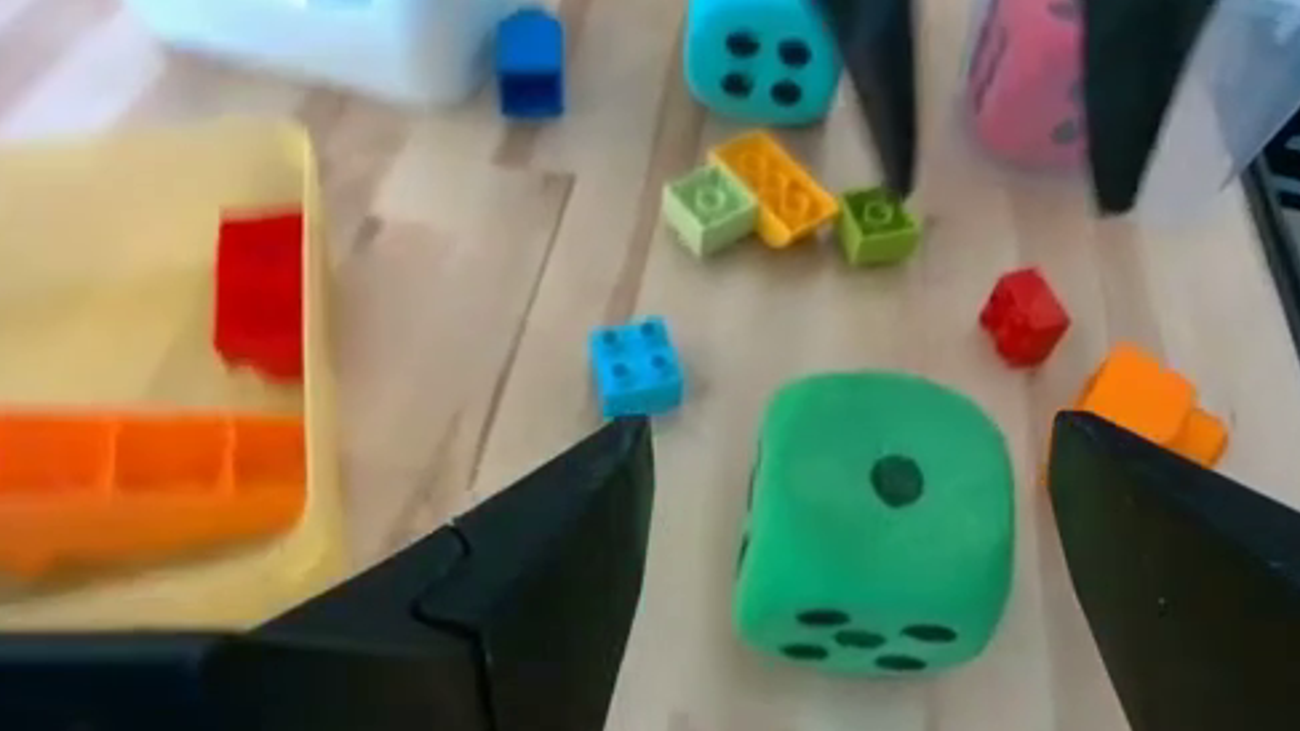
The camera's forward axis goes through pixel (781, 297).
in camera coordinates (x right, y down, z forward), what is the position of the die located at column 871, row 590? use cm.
[2.6, 8.5, 24.7]

